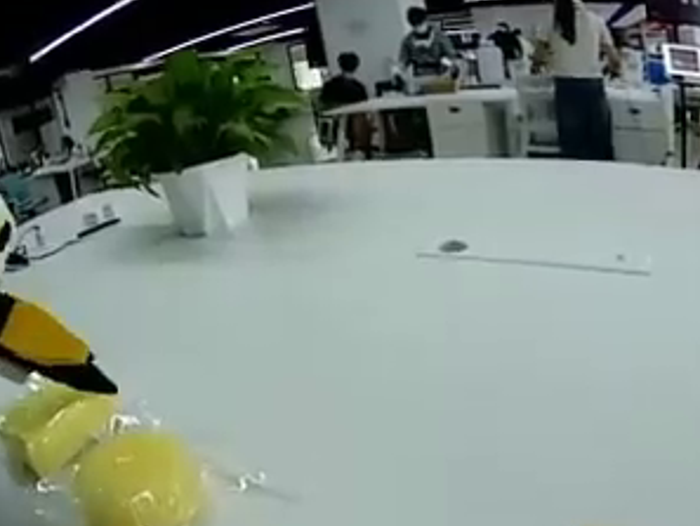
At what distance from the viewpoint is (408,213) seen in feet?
2.579

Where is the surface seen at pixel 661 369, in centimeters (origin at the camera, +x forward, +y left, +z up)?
(33.5, -25.3, -7.4)

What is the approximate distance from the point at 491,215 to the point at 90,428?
0.599 meters

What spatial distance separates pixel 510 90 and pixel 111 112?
120.65 inches

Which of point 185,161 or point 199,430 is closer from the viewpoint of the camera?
point 199,430

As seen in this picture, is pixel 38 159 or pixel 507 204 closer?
pixel 507 204

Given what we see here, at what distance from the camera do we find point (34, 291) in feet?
2.464

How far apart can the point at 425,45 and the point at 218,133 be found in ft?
12.546

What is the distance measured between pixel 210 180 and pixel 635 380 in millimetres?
697

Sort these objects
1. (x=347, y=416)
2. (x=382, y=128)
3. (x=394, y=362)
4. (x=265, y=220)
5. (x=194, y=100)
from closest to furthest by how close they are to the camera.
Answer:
(x=347, y=416), (x=394, y=362), (x=194, y=100), (x=265, y=220), (x=382, y=128)

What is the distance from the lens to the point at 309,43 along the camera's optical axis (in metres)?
5.804

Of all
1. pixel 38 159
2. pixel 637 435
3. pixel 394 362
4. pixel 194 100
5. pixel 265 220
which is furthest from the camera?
pixel 38 159

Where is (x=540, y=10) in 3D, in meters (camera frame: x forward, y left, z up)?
(5.795, -2.682, 3.454)

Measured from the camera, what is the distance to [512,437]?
30.0 cm

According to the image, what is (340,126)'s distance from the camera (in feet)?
12.655

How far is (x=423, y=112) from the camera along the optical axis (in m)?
3.509

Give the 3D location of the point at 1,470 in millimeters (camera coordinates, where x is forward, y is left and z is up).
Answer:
(313, 289, -169)

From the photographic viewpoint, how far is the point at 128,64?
5.529 meters

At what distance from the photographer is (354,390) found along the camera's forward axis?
376 millimetres

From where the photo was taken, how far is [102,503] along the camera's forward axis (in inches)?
9.29

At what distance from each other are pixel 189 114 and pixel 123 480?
59.4 centimetres

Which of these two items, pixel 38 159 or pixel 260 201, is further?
pixel 38 159

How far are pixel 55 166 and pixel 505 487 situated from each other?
6028 millimetres
